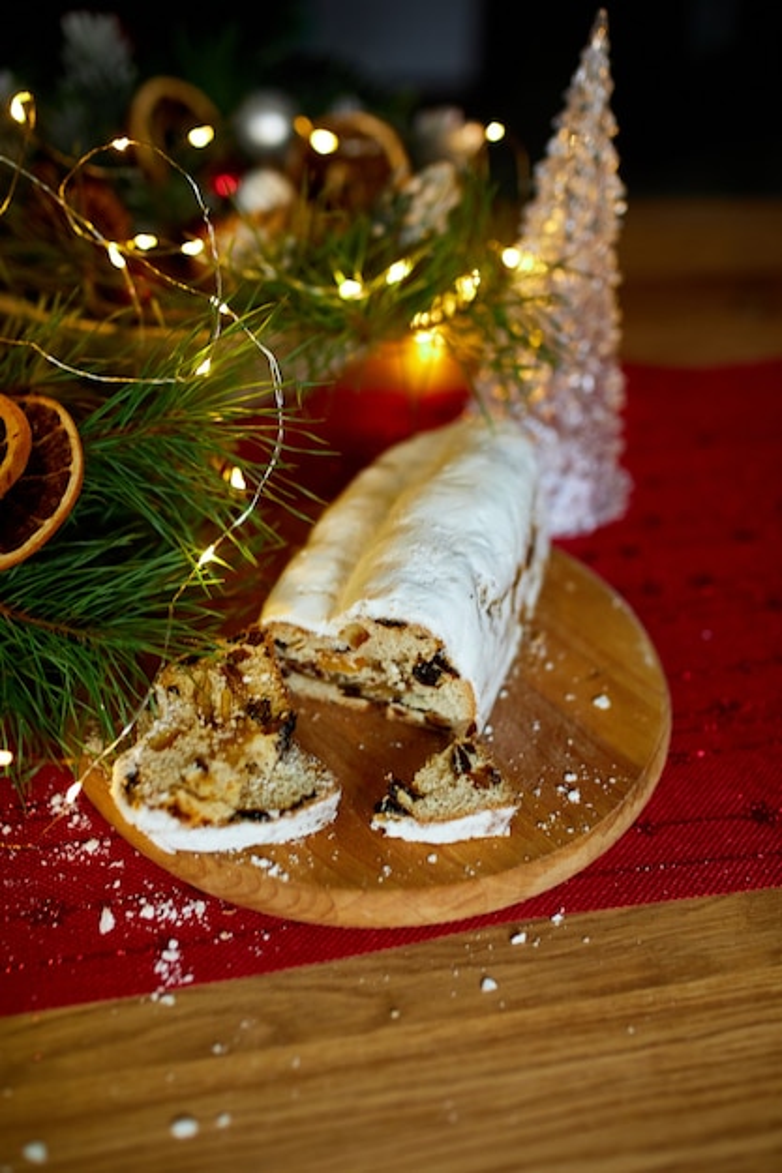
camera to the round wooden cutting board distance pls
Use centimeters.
87
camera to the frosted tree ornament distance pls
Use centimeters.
101
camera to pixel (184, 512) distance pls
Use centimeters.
90
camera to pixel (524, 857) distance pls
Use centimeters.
80
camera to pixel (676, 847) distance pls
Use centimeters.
83
